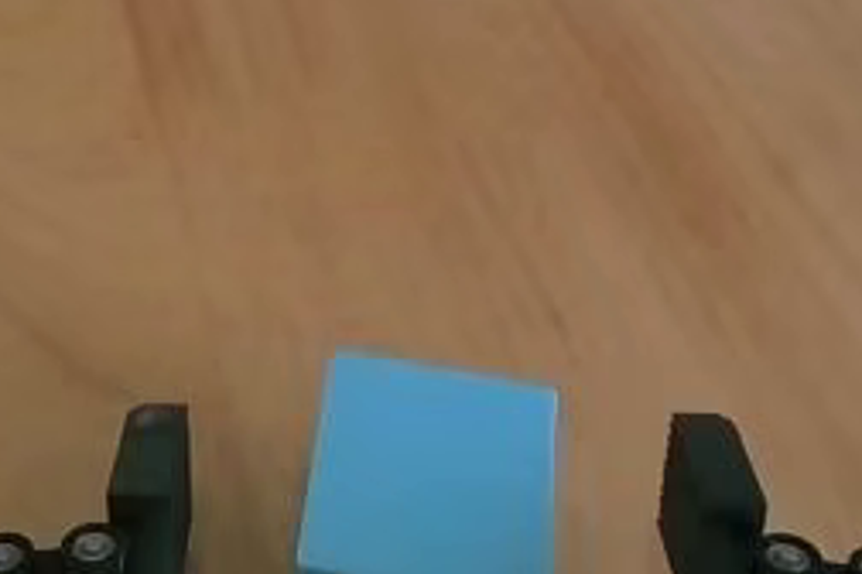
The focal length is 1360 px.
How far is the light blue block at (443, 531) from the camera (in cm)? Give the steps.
Real size ≈ 2.9 cm
Edge pixels: (305, 509), (551, 549)
Apparent size = √((551 − 305)² + (549 − 509)²) = 249 px
Distance = focal length × real size ÷ apparent size = 1360 × 2.9 ÷ 249 = 15.8 cm
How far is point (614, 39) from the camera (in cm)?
27.1
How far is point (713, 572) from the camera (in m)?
0.139
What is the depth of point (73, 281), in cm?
21.5
